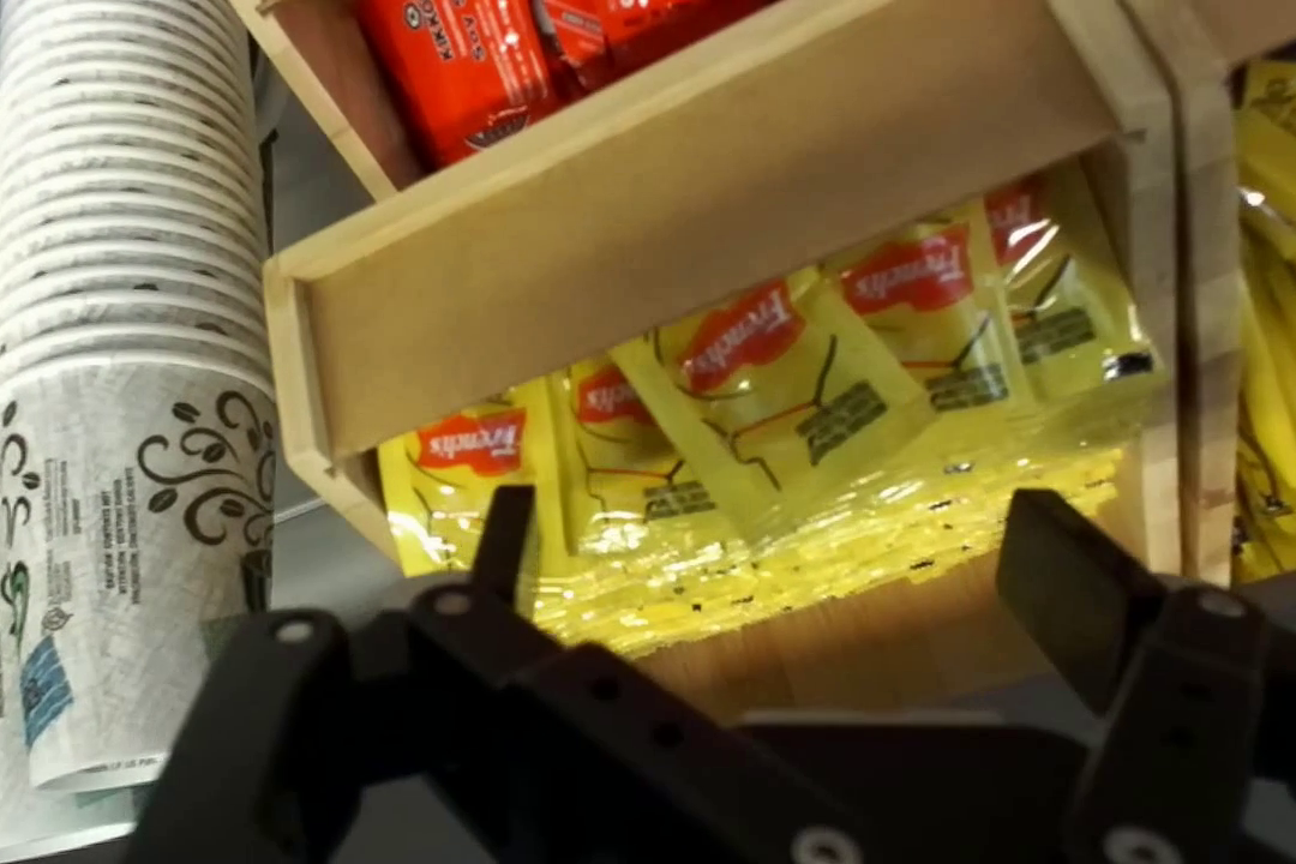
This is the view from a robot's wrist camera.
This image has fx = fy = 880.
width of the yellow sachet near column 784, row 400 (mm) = 42
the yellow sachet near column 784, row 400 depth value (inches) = 6.7
